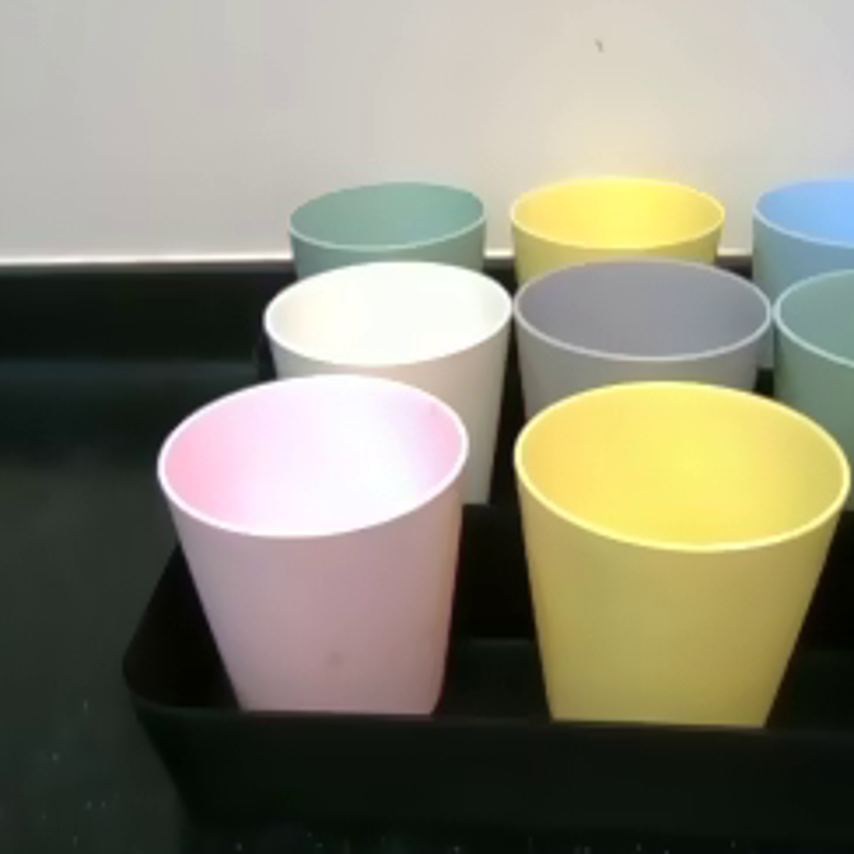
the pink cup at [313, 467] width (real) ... 6.5 centimetres.
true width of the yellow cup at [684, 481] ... 6.2 centimetres.
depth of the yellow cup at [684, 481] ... 29.3 centimetres.
